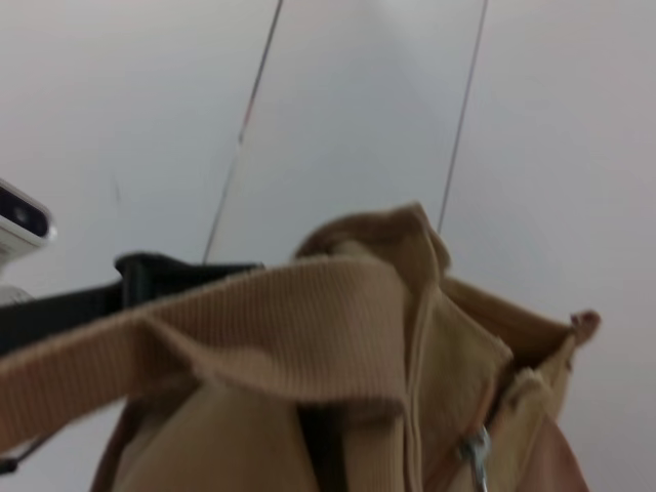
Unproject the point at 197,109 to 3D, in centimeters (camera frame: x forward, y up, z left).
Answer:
(92.7, 20.6, 20.5)

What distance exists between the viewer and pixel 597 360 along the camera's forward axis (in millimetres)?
541

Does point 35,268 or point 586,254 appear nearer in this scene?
point 586,254

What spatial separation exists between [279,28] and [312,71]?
149 mm

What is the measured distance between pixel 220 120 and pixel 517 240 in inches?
20.36

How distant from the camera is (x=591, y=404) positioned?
0.53 metres

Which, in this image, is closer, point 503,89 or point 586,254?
point 586,254

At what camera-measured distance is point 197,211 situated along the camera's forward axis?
93.3 centimetres

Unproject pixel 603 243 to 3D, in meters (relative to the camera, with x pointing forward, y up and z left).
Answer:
(0.575, 0.004, -0.246)

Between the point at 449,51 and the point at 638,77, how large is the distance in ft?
0.79

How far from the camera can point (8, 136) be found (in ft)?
2.48

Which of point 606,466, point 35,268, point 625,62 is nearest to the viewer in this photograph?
point 606,466

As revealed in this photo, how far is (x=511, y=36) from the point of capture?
72.9cm

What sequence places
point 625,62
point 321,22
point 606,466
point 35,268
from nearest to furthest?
point 606,466 → point 625,62 → point 35,268 → point 321,22

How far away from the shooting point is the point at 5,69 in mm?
749

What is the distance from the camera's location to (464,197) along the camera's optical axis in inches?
27.26

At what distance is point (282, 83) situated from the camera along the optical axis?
96.9 centimetres

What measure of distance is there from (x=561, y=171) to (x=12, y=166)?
2.076 feet

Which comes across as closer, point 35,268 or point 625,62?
point 625,62

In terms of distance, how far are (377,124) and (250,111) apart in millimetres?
279

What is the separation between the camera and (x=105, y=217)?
33.15 inches

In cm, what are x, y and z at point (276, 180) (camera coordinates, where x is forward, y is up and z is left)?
(90.1, 9.7, 8.5)

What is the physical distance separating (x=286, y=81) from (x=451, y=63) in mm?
292
